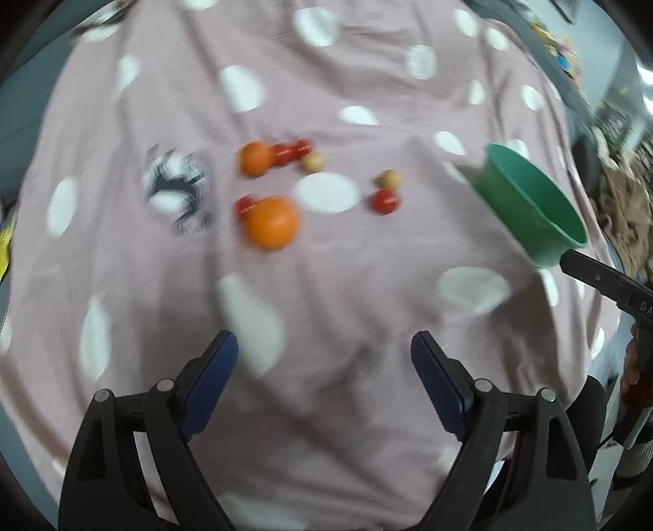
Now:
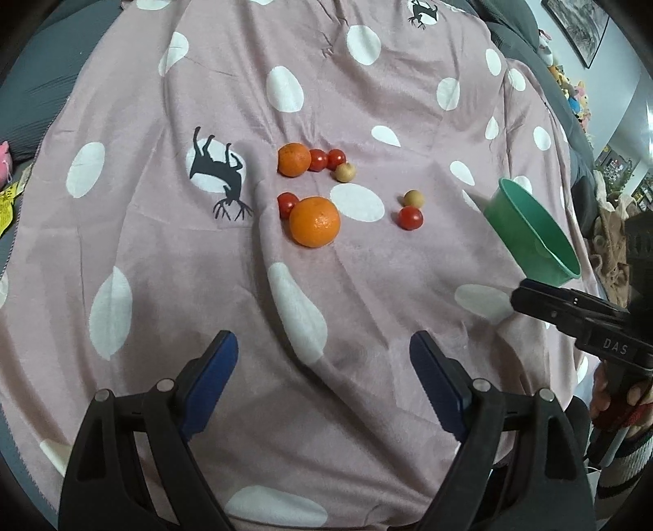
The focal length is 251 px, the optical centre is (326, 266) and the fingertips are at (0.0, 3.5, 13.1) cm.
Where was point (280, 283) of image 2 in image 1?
[229, 297]
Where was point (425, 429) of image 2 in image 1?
[399, 440]
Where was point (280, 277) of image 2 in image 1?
[229, 291]
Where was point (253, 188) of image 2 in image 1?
[213, 197]
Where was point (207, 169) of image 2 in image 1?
[168, 186]
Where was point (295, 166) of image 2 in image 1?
[254, 167]
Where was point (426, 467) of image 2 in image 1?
[404, 478]
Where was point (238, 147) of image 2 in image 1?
[198, 157]
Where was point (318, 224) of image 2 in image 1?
[273, 225]
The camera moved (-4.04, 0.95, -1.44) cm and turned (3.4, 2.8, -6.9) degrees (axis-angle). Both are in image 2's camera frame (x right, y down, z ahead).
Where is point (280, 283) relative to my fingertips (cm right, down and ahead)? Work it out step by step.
In image 1: (229, 297)
Lens distortion: too large to triangulate
Depth by eye ≈ 15.6 cm
Right of the camera = (x - centre x) · depth / focal length = (280 - 326) · 15.6 / 251 = -2.9 cm
Down from the camera = (y - centre y) · depth / focal length = (283 - 266) · 15.6 / 251 = 1.1 cm
From the fingertips = (right, down, depth) - fingertips = (-2.9, 1.1, 15.6) - (0.0, 3.5, 13.1) = (-2.9, -2.4, 2.5) cm
If I closed now, would that point be between the fingertips? no
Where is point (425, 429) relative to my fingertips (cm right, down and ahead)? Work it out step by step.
In image 1: (399, 440)
Lens distortion: too large to triangulate
Depth by eye ≈ 12.5 cm
Right of the camera ≈ 6.3 cm
Down from the camera ≈ 10.3 cm
From the fingertips = (right, down, depth) - fingertips = (6.3, 10.3, 12.5) - (0.0, 3.5, 13.1) = (6.3, 6.8, -0.6) cm
If I closed now, would that point be between the fingertips? no
